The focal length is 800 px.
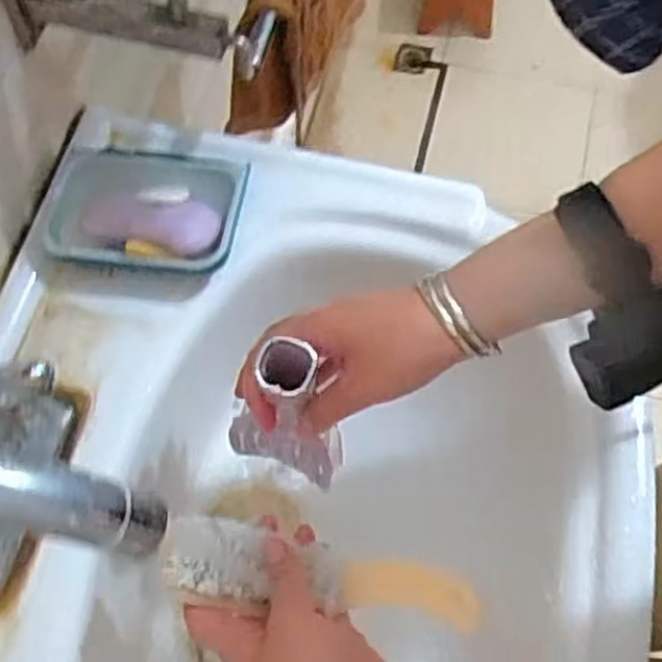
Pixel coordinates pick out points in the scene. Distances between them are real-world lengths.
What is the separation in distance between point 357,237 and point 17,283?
24.6 centimetres

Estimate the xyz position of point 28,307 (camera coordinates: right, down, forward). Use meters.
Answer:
(-0.216, -0.017, 0.564)

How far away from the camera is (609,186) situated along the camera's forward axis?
0.39 metres

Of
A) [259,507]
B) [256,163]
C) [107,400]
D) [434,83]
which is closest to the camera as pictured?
[107,400]

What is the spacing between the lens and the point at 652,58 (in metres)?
1.87

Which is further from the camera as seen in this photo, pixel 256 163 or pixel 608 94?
pixel 608 94

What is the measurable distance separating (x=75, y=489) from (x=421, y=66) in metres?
1.83

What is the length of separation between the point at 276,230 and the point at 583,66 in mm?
1544

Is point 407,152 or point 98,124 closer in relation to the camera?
point 98,124

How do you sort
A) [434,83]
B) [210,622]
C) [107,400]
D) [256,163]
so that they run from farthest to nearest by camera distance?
1. [434,83]
2. [256,163]
3. [107,400]
4. [210,622]

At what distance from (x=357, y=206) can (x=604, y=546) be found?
281 millimetres

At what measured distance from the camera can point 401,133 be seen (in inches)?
76.26

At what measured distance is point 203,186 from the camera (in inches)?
21.99

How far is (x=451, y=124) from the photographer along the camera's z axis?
195.5 cm

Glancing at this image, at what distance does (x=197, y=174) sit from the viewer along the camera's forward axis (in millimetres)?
565

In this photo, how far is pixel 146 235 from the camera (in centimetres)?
53.8

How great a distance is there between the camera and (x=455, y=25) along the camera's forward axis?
1971 mm

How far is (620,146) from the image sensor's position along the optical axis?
1.98m

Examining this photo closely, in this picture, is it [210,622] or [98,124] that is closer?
[210,622]

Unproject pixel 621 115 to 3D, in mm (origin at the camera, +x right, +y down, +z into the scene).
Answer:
(692, -516, 1947)

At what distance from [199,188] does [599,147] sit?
165.4 cm

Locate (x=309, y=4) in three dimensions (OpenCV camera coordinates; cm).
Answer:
(-1.6, -24.0, 58.7)

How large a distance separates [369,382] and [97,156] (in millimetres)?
292
